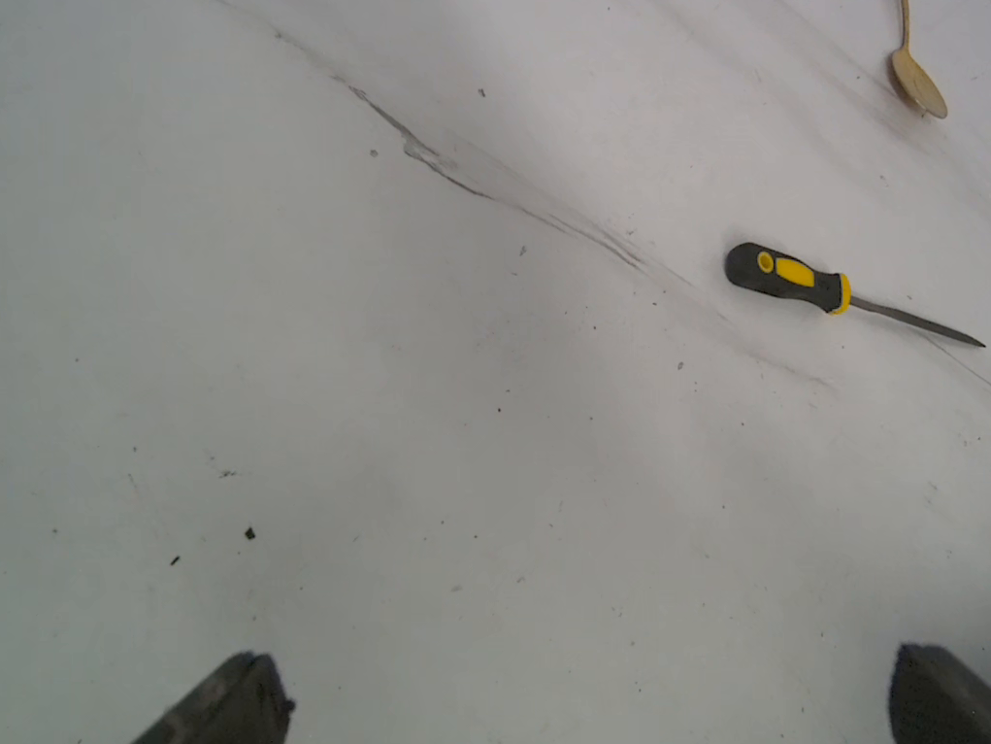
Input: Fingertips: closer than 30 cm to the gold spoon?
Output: No
